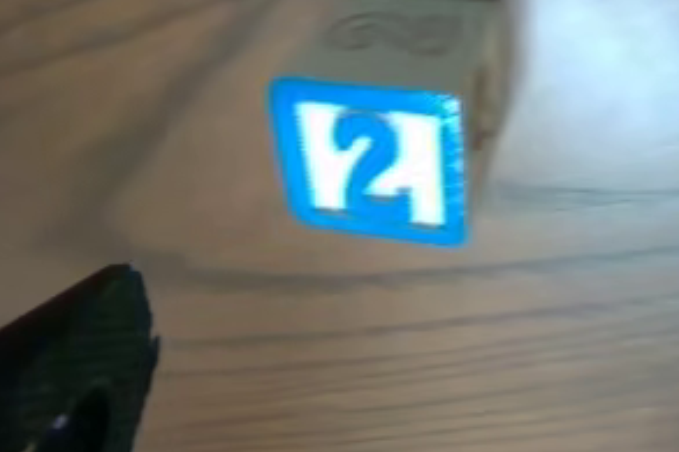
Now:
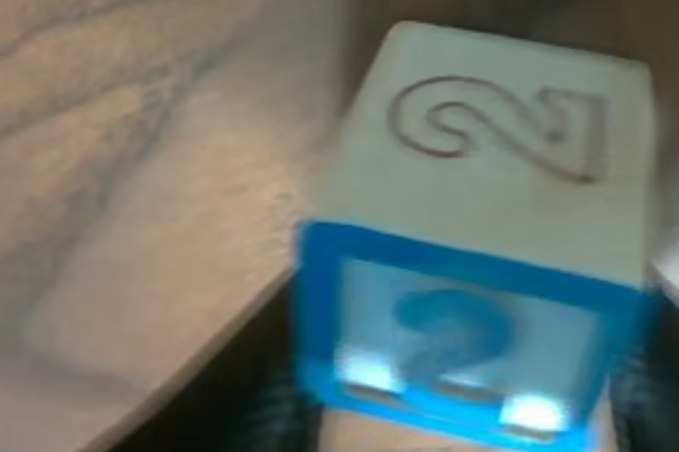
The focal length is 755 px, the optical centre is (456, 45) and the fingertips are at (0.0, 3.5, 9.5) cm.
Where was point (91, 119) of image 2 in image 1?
[190, 28]
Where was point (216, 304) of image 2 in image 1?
[261, 189]
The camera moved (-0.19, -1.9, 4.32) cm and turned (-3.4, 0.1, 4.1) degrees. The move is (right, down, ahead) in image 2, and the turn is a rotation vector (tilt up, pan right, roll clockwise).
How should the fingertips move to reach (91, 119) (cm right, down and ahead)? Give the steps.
In image 1: (190, 28)
Lens distortion: small
Without the rotation = (190, 28) rotated by (3.4, -0.1, -4.1) degrees = (186, 2)
Parallax in y = 2 − 119 = -117 px
Pixels from centre = 2 − 45 = -43 px
Depth = (focal length × move down − pixels from centre × move ahead) ÷ parallax = (755 × (-1.9) − (-43) × 4.32) ÷ (-117) = (-1434.5 − (-185.76)) ÷ (-117) = -1248.74 ÷ (-117) = 10.7 cm
Right of the camera = (x − centre x) × depth ÷ focal length = (91 − 456) × 10.7 ÷ 755 = -5.2 cm
Down from the camera = (y − centre y) × depth ÷ focal length = (119 − 45) × 10.7 ÷ 755 = 1.0 cm
Offset = (right, down, depth) − fingertips = (-5.2, 1.0, 10.7) − (0.0, 3.5, 9.5) = (-5.2, -2.5, 1.2) cm
If I closed now, would that point be between the fingertips? no
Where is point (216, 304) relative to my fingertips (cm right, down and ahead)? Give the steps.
In image 1: (261, 189)
Lens distortion: small
Without the rotation = (261, 189) rotated by (3.4, -0.1, -4.1) degrees = (271, 157)
Parallax in y = 157 − 304 = -147 px
Pixels from centre = 157 − 45 = 112 px
Depth = (focal length × move down − pixels from centre × move ahead) ÷ parallax = (755 × (-1.9) − 112 × 4.32) ÷ (-147) = (-1434.5 − 483.84) ÷ (-147) = -1918.34 ÷ (-147) = 13.0 cm
Right of the camera = (x − centre x) × depth ÷ focal length = (216 − 456) × 13.0 ÷ 755 = -4.1 cm
Down from the camera = (y − centre y) × depth ÷ focal length = (304 − 45) × 13.0 ÷ 755 = 4.5 cm
Offset = (right, down, depth) − fingertips = (-4.1, 4.5, 13.0) − (0.0, 3.5, 9.5) = (-4.1, 1.0, 3.5) cm
If I closed now, would that point be between the fingertips? no
